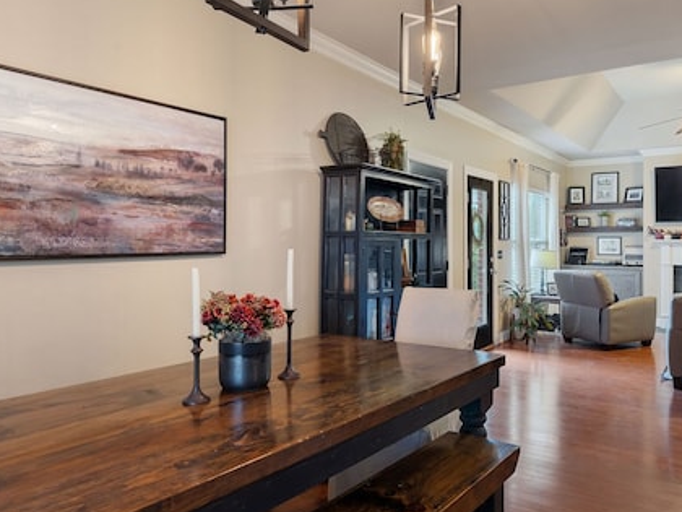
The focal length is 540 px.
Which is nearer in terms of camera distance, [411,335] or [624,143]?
[411,335]

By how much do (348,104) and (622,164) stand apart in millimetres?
6559

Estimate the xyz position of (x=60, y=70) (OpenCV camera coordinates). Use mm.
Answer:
(-1191, -798, 2435)

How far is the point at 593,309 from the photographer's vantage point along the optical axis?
20.2ft

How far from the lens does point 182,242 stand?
289 centimetres

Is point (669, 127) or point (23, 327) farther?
point (669, 127)

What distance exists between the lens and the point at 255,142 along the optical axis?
3.31m

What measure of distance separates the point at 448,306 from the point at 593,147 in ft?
22.0

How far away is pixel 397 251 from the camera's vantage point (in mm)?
3923

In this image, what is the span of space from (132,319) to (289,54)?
6.29 feet

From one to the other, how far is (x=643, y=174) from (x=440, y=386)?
787 centimetres

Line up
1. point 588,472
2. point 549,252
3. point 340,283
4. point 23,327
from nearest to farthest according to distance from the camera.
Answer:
point 23,327
point 588,472
point 340,283
point 549,252

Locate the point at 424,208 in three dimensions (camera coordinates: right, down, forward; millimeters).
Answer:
(722, -401, 4512)

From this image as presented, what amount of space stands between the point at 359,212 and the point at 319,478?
235cm

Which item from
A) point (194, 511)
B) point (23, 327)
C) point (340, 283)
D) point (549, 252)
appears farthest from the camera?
point (549, 252)

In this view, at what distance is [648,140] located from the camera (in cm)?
768

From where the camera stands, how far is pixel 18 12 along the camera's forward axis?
91.5 inches

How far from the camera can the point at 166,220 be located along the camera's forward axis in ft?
9.25

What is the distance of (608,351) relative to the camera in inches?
236

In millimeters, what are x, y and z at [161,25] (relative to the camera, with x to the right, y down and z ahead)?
(-896, -1170, 2811)

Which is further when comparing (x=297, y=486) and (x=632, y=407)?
(x=632, y=407)

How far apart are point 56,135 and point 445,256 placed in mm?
3708

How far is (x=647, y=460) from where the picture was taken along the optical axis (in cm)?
295
